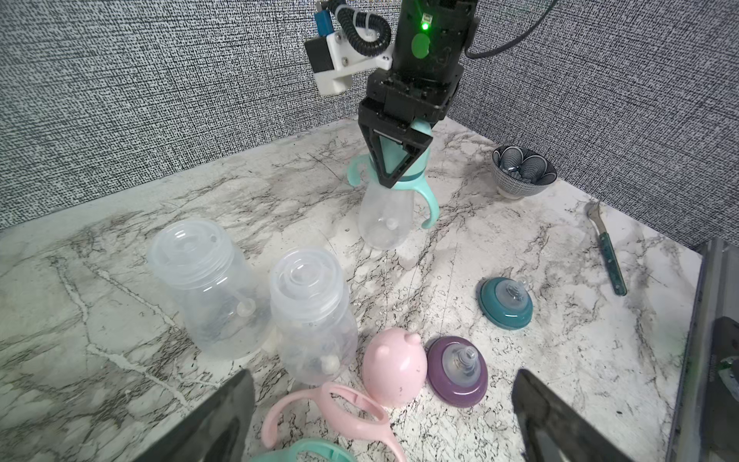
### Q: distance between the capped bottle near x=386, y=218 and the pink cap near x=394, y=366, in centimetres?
16.4

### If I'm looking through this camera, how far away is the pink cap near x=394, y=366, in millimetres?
233

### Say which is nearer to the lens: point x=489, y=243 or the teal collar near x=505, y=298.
teal collar near x=505, y=298

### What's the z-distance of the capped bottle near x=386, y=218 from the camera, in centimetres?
33.2

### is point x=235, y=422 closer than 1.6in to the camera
no

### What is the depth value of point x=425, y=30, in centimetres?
19.2

